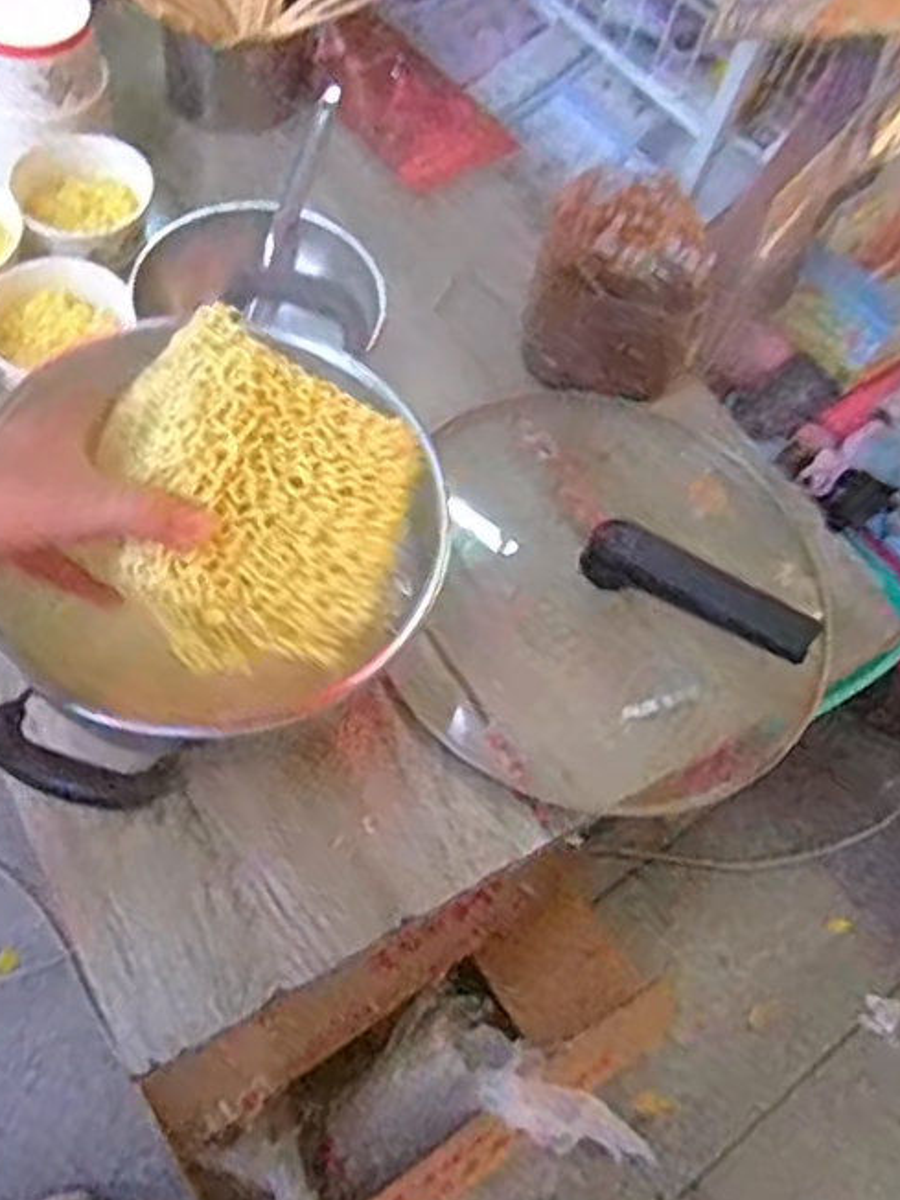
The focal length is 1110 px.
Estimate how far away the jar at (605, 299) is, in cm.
85.5
